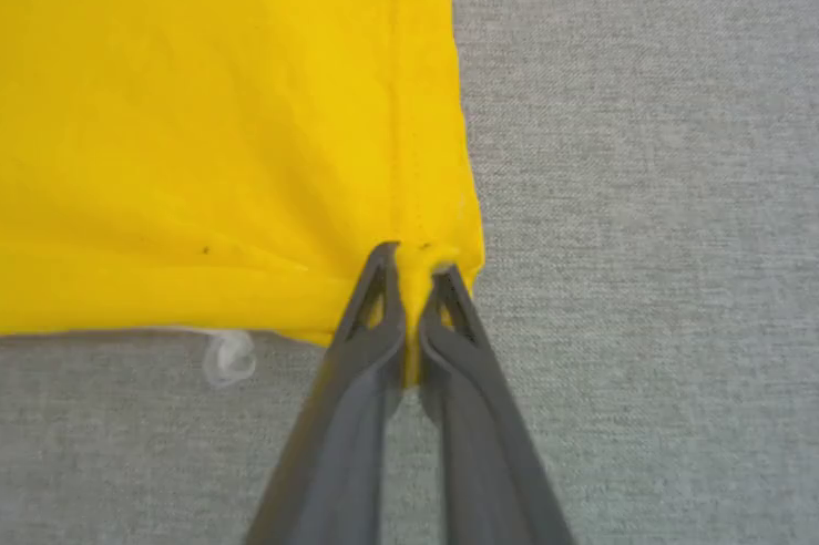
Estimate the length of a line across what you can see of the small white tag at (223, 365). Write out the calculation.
True size ≈ 1.3 cm
Opposite edges: (223, 331), (223, 387)
Size in pixels = 387 − 331 = 56 px
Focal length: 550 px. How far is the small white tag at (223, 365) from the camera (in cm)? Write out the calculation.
Depth = focal length × true size / size in pixels = 550 × 1.3 / 56 = 12.8 cm
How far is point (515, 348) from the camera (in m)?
0.124
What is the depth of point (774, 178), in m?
0.136
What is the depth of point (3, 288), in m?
0.128
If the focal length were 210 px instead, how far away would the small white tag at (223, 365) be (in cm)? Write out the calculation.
Depth = focal length × true size / size in pixels = 210 × 1.3 / 56 = 4.9 cm
